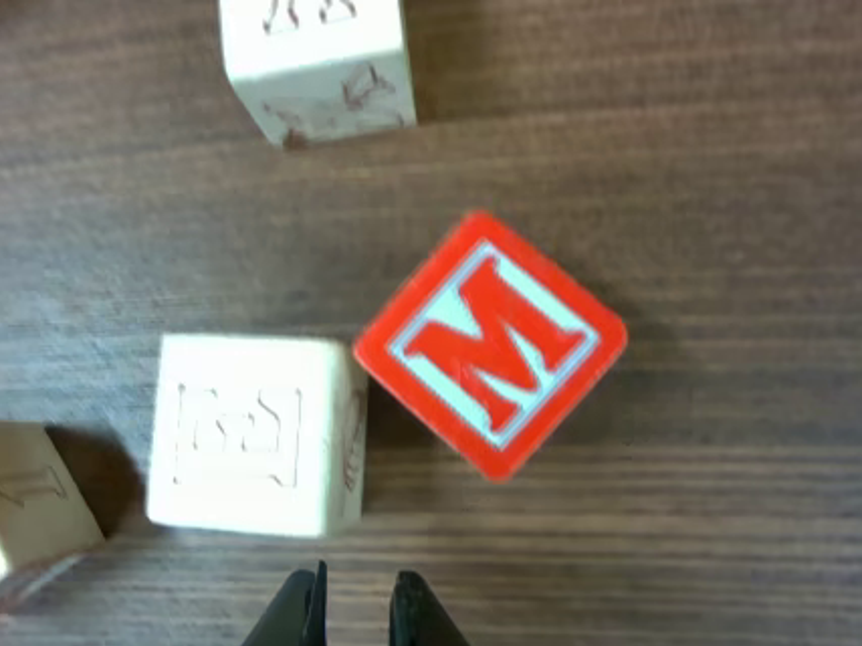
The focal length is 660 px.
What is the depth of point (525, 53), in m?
0.13
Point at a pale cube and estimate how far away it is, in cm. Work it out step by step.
Position in the image: (315, 51)
Edges: (228, 77), (407, 55)
Size in pixels = √((407 − 228)² + (77 − 55)²) = 180 px
Real size ≈ 3.0 cm
Distance from the camera = focal length × real size ÷ size in pixels = 660 × 3.0 ÷ 180 = 11.0 cm
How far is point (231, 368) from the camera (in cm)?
10.4
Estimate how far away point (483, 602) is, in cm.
12.3
